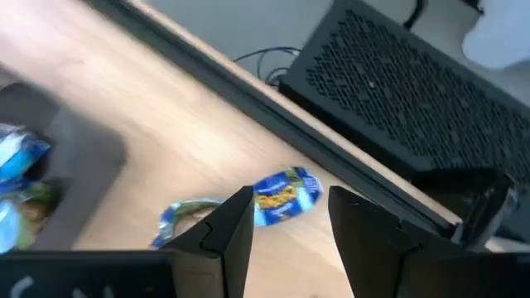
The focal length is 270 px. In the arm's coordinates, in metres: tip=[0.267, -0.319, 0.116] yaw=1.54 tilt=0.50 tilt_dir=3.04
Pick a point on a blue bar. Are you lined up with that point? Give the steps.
Blue bar: at (285, 193)
Spot straight below the gripper: (275, 193)
Error right in the image ~ 0.007 m
Error up in the image ~ 0.000 m
Image right, in the arm's axes = (cos(yaw), sin(yaw)) = (cos(1.54), sin(1.54)) = (0.031, 1.000)
Image up, in the arm's axes = (-sin(yaw), cos(yaw)) = (-1.000, 0.031)
Move = error right * image right + error up * image up = 0.007 * (0.031, 1.000) + 0.000 * (-1.000, 0.031) = (0.000, 0.007) m
Goal = tip + move = (0.267, -0.319) + (0.000, 0.007) = (0.267, -0.312) m
Distance to move = sqrt(0.000**2 + 0.007**2) = 0.007 m
Lined up (within 0.02 m)? 0.007 < 0.02, so yes
